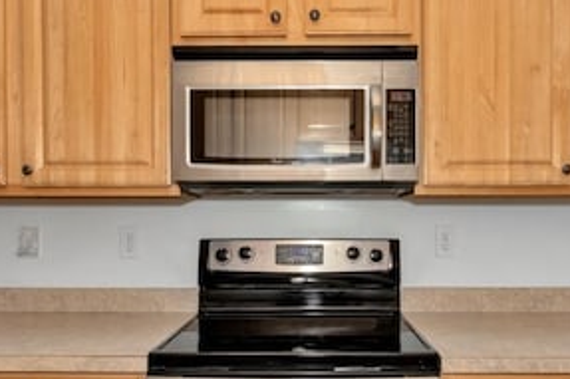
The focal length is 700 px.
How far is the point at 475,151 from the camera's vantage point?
2169mm

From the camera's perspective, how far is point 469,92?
7.12ft

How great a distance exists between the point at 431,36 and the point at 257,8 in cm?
54

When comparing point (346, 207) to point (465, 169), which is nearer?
point (465, 169)

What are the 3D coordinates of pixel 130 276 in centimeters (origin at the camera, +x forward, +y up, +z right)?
(263, -33, -57)

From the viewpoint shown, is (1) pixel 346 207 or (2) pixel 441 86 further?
(1) pixel 346 207

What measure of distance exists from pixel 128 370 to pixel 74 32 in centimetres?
107

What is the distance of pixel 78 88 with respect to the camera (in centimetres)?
224

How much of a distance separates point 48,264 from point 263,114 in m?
1.06

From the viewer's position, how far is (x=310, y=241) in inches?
98.9

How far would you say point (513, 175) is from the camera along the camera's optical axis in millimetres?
2171

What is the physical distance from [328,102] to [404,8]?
14.1 inches

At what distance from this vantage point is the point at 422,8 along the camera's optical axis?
7.19 ft

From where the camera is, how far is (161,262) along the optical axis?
262 cm

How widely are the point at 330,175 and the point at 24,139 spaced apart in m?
0.96

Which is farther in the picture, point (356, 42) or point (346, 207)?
point (346, 207)

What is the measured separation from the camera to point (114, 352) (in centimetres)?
188

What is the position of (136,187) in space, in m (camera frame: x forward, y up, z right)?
(2.23, 0.00, -0.47)

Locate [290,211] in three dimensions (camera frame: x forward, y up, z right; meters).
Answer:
(2.59, -0.08, 0.02)

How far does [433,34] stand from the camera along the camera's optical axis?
7.16ft

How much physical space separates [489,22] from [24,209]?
177cm
